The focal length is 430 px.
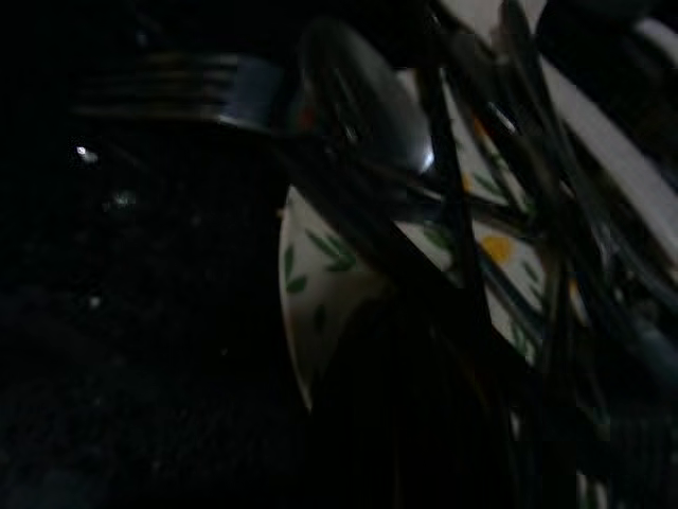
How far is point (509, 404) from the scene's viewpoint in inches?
3.20

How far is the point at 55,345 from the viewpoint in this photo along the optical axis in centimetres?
9.7

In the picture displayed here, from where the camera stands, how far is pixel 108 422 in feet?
0.309

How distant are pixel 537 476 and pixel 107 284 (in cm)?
10.2

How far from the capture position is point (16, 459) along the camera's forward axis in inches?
3.34

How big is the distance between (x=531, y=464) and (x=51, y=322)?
10.7cm

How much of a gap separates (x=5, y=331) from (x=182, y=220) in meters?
0.045

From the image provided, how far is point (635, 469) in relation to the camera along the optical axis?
9.3cm

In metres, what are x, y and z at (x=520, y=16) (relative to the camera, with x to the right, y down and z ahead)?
(0.065, -0.086, 0.155)

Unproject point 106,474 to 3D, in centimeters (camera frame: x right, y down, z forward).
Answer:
(-5.0, 4.7, 9.1)

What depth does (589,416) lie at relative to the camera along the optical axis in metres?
0.092

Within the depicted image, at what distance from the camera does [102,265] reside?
0.105 m

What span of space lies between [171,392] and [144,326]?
0.051 ft

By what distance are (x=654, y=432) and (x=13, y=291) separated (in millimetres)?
149

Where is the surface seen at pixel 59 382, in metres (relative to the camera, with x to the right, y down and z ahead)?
(-0.062, 0.028, 0.094)

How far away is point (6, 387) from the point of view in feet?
0.295

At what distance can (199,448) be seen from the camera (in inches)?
3.47
